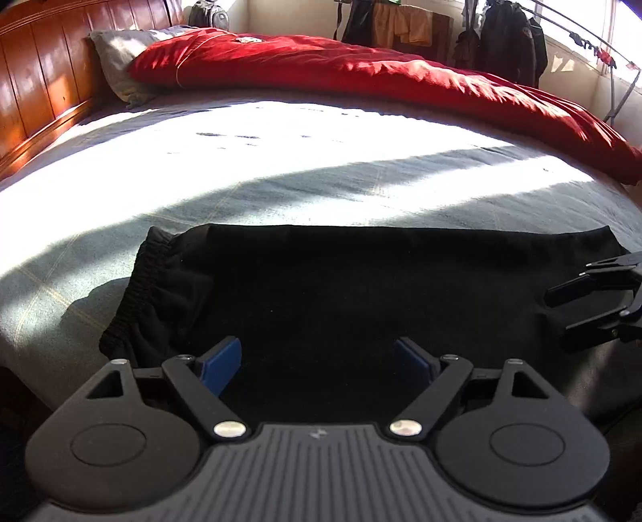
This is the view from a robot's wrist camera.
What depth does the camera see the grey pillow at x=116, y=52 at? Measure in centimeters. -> 62.5 cm
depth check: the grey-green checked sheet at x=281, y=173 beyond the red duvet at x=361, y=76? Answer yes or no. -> no
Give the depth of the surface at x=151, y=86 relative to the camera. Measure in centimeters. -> 71.7 cm
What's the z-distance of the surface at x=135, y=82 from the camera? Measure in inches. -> 27.4 in
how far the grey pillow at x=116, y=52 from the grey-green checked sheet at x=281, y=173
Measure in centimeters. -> 91.5 cm
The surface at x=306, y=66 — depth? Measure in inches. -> 24.9 in
